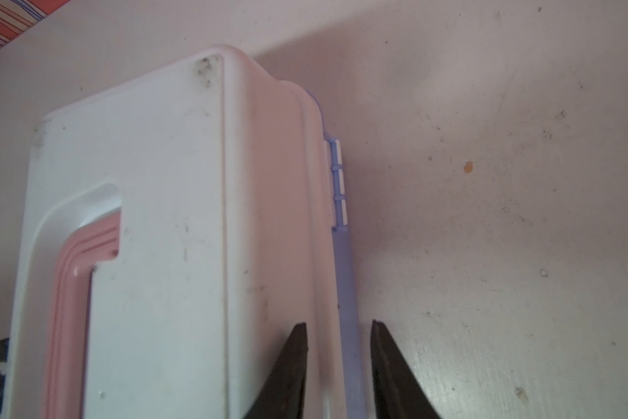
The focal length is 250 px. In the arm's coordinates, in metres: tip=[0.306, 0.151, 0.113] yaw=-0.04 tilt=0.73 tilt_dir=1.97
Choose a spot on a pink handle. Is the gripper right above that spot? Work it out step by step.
Pink handle: at (91, 244)
Going straight down, the gripper lands at: (379, 289)
Offset right in the image ≈ -0.101 m
Offset up in the image ≈ 0.032 m
Image right, in the arm's axes = (cos(yaw), sin(yaw)) = (cos(-0.04), sin(-0.04)) = (0.999, -0.040)
Image up, in the arm's axes = (-sin(yaw), cos(yaw)) = (0.040, 0.999)
Move = offset right × image right + offset up × image up = -0.101 × (0.999, -0.040) + 0.032 × (0.040, 0.999) = (-0.100, 0.036) m
New position = tip + move = (0.306, 0.151) + (-0.100, 0.036) = (0.206, 0.187) m
Distance to move = √((-0.100)² + 0.036²) = 0.106 m
Lined up (within 0.02 m)? 0.106 ≥ 0.02, so no
